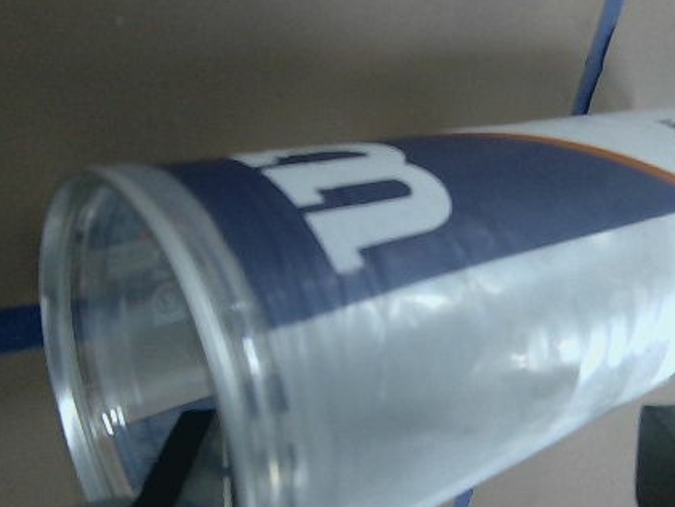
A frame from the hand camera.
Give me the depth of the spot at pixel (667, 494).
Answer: The spot at pixel (667, 494) sits about 13.4 centimetres away.
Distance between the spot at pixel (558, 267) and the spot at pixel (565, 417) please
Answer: Somewhere around 3.0 centimetres.
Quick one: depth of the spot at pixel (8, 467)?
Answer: The camera is 16.2 centimetres from the spot at pixel (8, 467).
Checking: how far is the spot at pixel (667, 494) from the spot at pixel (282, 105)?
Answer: roughly 11.0 centimetres
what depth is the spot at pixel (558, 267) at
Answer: The depth is 13.7 centimetres.
